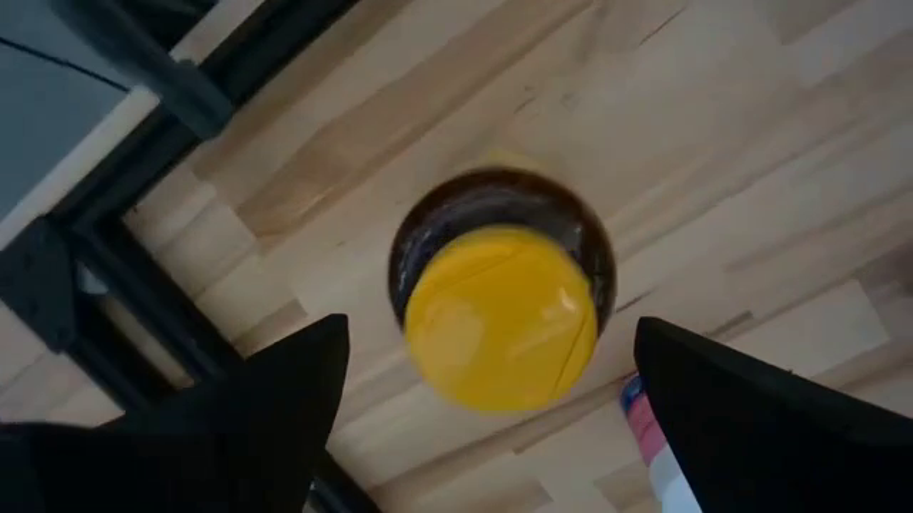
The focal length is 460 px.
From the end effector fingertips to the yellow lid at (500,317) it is 7 mm.
